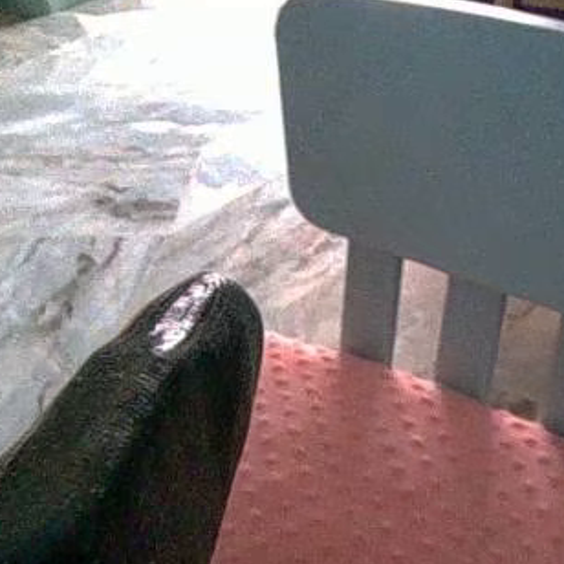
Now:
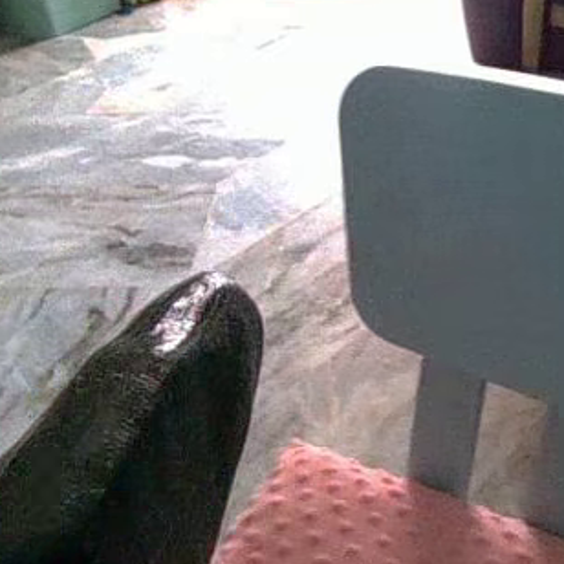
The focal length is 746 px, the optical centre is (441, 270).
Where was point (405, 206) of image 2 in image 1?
[331, 107]
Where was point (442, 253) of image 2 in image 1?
[361, 146]
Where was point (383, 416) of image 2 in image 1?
hidden
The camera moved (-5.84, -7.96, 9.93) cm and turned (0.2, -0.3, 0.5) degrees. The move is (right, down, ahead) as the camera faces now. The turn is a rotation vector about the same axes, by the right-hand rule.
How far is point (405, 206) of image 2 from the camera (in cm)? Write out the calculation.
In image 1: (331, 107)
Lens distortion: small
Without the rotation = (331, 107) rotated by (-0.2, 0.3, -0.5) degrees = (334, 111)
Parallax in y = 111 - 206 = -95 px
Pixels from centre = 111 - 270 = -159 px
Depth = (focal length × move down - pixels from centre × move ahead) / parallax = (746 × (-7.96) - (-159) × 9.93) / (-95) = (-5938.16 - (-1578.87)) / (-95) = -4359.29 / (-95) = 45.9 cm
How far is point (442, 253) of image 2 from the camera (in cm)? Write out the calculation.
In image 1: (361, 146)
Lens distortion: small
Without the rotation = (361, 146) rotated by (-0.2, 0.3, -0.5) degrees = (364, 149)
Parallax in y = 149 - 253 = -104 px
Pixels from centre = 149 - 270 = -121 px
Depth = (focal length × move down - pixels from centre × move ahead) / parallax = (746 × (-7.96) - (-121) × 9.93) / (-104) = (-5938.16 - (-1201.53)) / (-104) = -4736.63 / (-104) = 45.5 cm
